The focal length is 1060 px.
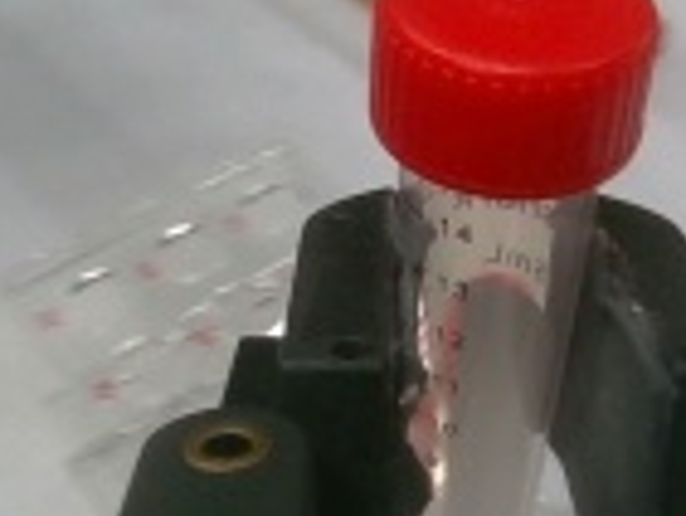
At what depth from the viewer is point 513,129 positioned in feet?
0.202

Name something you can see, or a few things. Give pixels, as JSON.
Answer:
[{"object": "clear plastic well tray", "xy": [162, 289]}, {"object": "clear red-capped tube", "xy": [508, 250]}]

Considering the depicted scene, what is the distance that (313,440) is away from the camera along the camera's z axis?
0.078 meters

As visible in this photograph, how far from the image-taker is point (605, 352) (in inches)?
3.34

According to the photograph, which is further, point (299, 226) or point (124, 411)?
point (299, 226)

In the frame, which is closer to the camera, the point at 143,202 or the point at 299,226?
the point at 299,226

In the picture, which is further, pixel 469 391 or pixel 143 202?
pixel 143 202

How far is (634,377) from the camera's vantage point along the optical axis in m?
0.079

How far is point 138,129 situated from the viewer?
394 mm

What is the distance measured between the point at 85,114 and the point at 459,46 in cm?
35.9

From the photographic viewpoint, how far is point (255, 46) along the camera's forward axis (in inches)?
16.99

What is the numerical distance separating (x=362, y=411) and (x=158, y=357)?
15.4cm

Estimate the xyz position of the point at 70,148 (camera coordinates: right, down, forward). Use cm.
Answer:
(-9.9, -4.0, 38.8)

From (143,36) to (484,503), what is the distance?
1.229 ft

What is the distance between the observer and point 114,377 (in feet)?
0.726

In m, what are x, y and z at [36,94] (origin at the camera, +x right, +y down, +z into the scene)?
(-0.119, -0.064, 0.414)

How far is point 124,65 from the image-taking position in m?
0.424

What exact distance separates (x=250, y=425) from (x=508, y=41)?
0.032m
